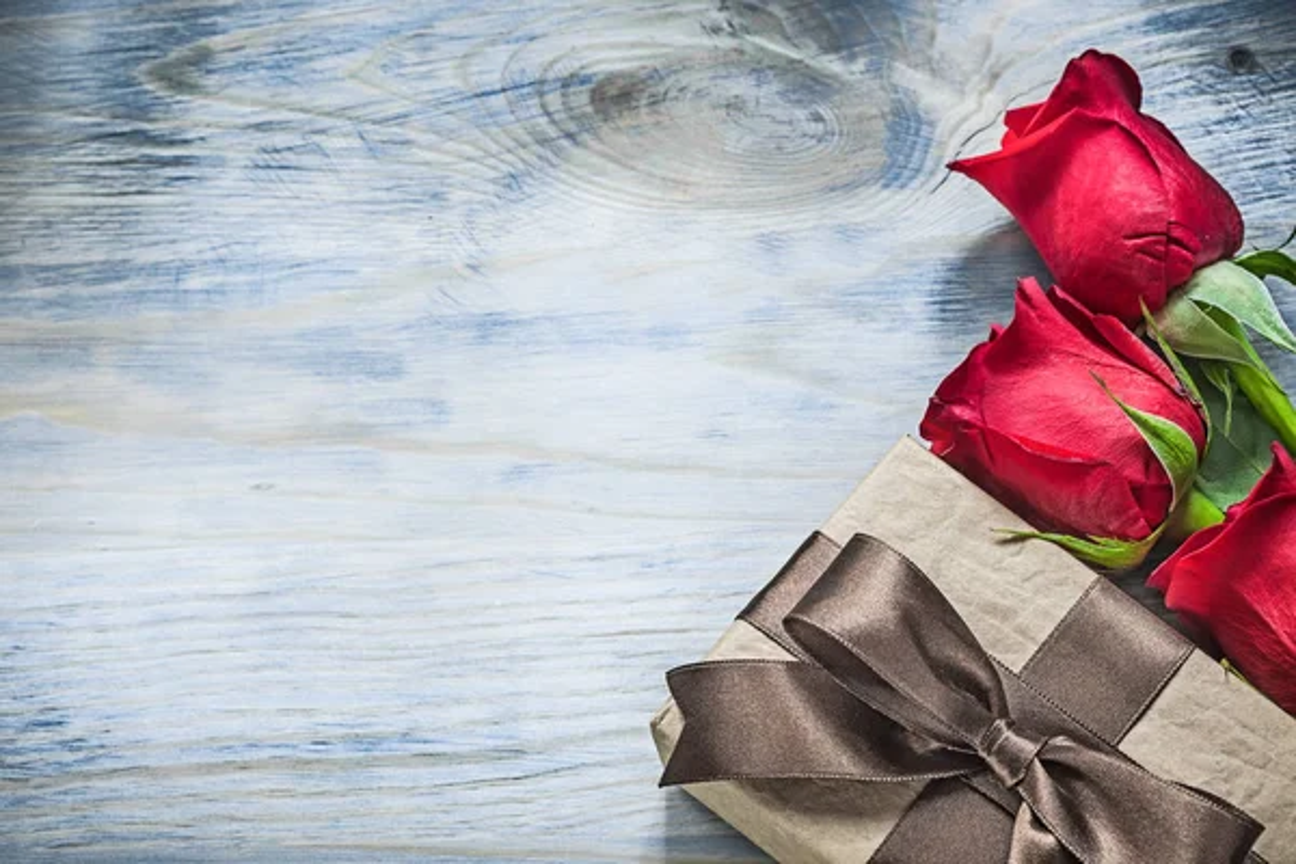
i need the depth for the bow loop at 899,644 The distance between the lens and the bow loop at 899,644 is 516 mm.
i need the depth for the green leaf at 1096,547 The distance between the lens and the green leaf at 1096,547 is 529 mm.
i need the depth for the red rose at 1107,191 The distance between the lens and the red rose at 1107,191 is 537 mm.
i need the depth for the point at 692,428 The distance between the lens and the point at 692,428 is 608 mm.
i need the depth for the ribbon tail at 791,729 The distance between the lens and the ribbon tail at 791,729 is 521 mm.
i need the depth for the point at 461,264 The distance between the lens and the point at 461,264 is 624 mm.
